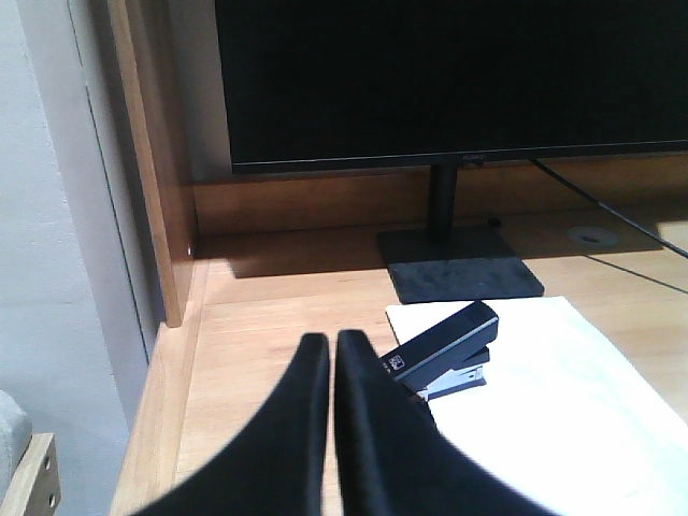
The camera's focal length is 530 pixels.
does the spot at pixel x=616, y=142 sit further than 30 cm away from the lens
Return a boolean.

True

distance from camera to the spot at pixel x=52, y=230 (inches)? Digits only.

20.2

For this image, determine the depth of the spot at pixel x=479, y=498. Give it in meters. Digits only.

0.060

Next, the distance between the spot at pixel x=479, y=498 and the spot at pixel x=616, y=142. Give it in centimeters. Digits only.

62.7

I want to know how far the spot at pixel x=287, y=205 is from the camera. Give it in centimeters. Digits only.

77.2

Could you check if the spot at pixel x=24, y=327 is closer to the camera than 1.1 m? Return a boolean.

True

